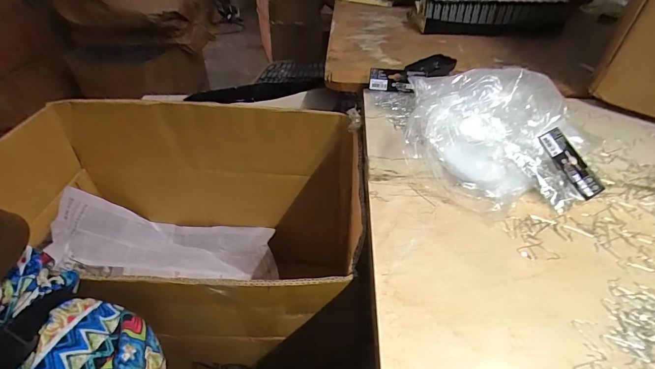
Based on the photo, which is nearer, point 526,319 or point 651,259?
point 526,319

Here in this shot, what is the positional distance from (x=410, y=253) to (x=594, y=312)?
0.173 meters

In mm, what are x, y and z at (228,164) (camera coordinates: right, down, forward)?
(-205, -42, 710)

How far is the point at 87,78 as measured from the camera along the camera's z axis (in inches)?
53.20

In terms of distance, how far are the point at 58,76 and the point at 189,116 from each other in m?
1.058

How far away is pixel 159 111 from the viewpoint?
0.645m

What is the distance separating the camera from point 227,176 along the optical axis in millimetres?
734

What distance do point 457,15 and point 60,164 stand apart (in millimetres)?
887

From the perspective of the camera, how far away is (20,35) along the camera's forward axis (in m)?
1.226

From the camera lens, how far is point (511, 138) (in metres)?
0.470

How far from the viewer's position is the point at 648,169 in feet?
1.590

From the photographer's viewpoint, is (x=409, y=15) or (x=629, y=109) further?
(x=409, y=15)

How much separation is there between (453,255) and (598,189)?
238mm

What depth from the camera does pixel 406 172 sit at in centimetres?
46.3

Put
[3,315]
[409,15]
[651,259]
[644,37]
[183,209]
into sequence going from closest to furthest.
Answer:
[3,315] → [651,259] → [644,37] → [183,209] → [409,15]

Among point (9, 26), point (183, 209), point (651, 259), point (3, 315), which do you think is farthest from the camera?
point (9, 26)

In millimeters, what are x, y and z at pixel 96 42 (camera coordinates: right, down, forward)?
(-887, -547, 1319)

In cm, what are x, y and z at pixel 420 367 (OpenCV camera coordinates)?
(7.6, 15.0, 28.1)

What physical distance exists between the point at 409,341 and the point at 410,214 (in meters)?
0.155

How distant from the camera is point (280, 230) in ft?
2.742

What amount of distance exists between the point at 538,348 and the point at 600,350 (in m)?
0.052

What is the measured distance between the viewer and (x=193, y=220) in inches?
32.71

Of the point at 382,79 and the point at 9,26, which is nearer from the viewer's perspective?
the point at 382,79
